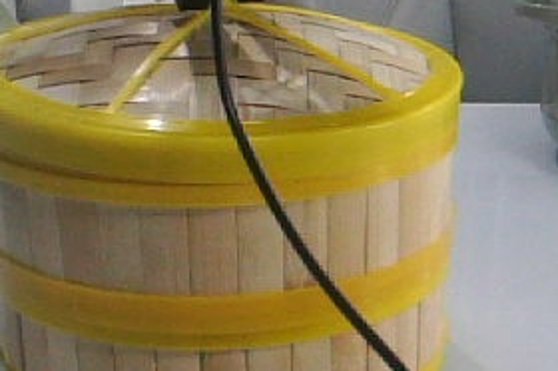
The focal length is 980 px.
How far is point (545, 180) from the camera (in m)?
0.749
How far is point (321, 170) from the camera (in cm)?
36.2
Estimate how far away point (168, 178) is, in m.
0.354
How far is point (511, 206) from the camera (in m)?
0.695
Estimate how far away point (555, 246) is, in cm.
62.6
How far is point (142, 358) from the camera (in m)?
0.385
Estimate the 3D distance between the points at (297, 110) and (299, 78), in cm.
2.4
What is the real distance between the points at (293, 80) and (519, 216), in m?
0.331
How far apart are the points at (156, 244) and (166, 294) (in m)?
0.020
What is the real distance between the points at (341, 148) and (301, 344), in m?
0.079
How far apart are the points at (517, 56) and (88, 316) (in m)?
0.822
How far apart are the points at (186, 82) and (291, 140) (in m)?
0.054
